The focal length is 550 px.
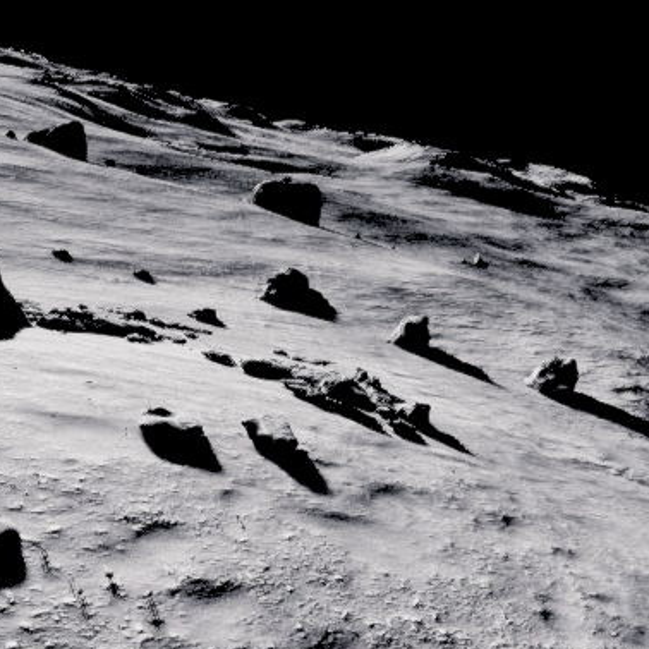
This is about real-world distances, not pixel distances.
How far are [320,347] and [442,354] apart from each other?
9.52 meters

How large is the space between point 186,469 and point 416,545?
3154mm

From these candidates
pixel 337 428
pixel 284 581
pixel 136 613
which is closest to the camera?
pixel 136 613

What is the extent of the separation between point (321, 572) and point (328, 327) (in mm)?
29247

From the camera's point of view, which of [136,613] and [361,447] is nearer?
[136,613]

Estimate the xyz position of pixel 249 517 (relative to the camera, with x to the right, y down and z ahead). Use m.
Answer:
(-0.86, 2.29, 6.33)

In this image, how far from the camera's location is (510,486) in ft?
35.9

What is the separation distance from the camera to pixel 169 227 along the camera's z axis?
208 ft

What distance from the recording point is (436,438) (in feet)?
44.0

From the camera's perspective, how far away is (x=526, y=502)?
1014 centimetres

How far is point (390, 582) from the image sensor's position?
18.8ft

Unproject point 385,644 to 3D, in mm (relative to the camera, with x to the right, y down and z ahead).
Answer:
(563, 2940, 4700)

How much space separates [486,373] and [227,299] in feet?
58.6

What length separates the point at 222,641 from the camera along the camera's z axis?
4220mm

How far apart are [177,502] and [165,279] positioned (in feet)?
121

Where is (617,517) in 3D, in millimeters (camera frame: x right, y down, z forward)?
(6468, 4269, 11161)

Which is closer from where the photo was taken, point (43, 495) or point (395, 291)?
point (43, 495)

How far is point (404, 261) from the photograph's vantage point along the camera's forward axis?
71154 millimetres

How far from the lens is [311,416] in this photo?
463 inches

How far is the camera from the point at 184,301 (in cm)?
3493

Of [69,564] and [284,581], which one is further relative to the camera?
[284,581]

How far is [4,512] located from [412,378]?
20.3m

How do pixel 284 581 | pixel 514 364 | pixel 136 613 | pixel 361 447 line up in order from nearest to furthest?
pixel 136 613, pixel 284 581, pixel 361 447, pixel 514 364
